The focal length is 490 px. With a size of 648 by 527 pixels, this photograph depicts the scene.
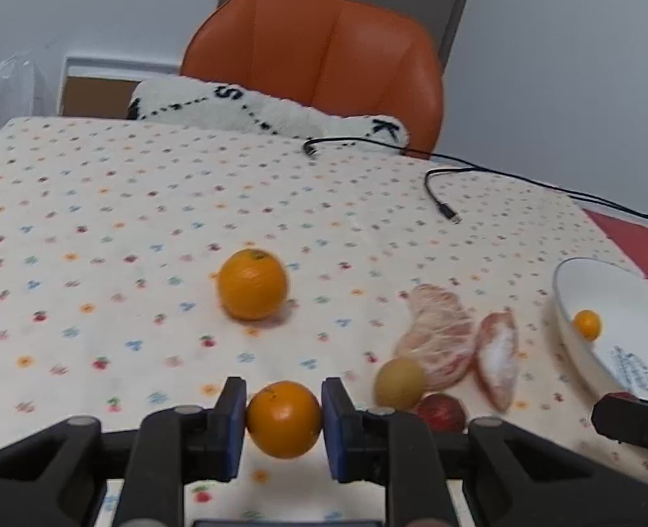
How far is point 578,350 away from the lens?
0.903 feet

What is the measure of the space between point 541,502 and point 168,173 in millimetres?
376

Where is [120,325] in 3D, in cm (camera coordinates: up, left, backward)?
(-3.1, 10.3, -23.2)

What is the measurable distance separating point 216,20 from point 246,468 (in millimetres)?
821

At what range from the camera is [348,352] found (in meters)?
0.265

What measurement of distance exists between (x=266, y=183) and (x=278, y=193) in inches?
0.73

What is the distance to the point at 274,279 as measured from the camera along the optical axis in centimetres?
25.7

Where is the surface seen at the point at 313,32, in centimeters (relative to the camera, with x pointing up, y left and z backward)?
(43.7, 1.4, -85.5)

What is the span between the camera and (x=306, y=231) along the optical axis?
0.362 meters

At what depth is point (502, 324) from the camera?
27.4 centimetres

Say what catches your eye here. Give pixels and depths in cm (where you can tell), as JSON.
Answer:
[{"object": "orange chair", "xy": [316, 61], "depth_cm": 87.7}, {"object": "black cable", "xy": [443, 210]}]

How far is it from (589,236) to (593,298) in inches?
8.78

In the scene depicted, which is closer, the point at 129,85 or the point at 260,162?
the point at 260,162

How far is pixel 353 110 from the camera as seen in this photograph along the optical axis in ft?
2.902

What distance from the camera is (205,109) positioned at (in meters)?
0.749

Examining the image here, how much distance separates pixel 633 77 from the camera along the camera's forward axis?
982 millimetres

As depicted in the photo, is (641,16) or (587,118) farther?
(587,118)

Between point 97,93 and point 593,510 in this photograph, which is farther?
point 97,93
